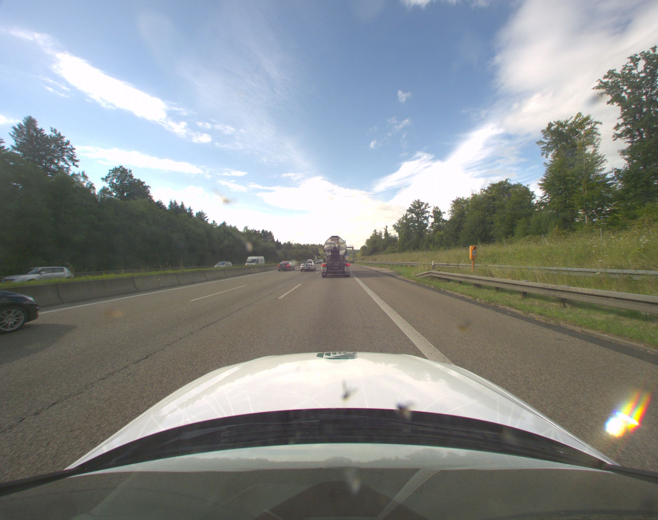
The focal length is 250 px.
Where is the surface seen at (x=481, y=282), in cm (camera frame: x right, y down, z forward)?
(564, 91, 941)

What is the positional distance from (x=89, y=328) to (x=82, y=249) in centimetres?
3760

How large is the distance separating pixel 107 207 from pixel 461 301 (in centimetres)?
4456

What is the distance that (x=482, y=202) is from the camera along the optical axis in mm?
63527

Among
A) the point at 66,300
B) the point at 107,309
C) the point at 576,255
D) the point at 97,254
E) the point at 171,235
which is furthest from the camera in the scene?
the point at 171,235

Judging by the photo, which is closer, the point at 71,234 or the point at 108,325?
the point at 108,325

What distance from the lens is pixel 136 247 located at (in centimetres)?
3944

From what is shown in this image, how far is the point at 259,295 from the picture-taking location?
430 inches

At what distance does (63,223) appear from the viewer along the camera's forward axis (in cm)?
3092

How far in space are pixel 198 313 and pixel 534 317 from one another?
9049mm

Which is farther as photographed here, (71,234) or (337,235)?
(71,234)

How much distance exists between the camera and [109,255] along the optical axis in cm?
3507

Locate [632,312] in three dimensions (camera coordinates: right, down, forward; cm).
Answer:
(617, 109, 508)

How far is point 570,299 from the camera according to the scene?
6189 millimetres

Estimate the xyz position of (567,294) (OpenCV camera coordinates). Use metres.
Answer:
(5.58, 0.85, 5.87)

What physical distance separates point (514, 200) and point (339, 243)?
4604cm

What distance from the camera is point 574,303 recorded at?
20.8ft

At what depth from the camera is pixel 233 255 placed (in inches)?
3074

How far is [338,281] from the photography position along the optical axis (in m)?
17.1

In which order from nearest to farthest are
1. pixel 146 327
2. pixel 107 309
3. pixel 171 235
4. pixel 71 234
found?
pixel 146 327 → pixel 107 309 → pixel 71 234 → pixel 171 235

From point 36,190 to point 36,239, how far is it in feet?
17.3

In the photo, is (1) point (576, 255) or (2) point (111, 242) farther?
(2) point (111, 242)

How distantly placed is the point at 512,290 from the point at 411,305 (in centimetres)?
396
